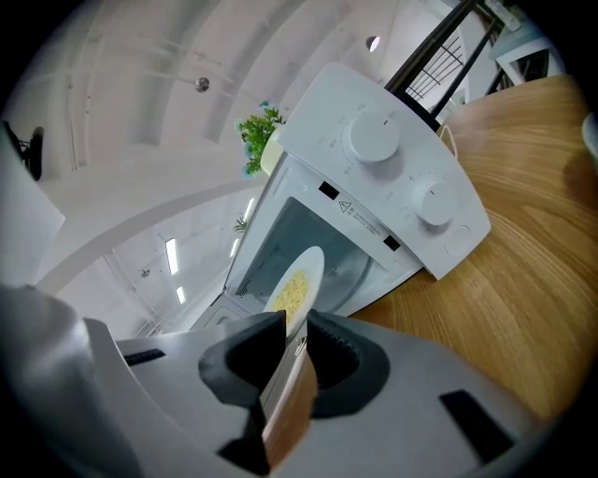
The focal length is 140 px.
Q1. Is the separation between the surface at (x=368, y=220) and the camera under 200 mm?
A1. Yes.

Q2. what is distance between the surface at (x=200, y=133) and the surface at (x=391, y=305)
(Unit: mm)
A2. Around 3552 mm.

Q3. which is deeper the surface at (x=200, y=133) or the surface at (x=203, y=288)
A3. The surface at (x=203, y=288).

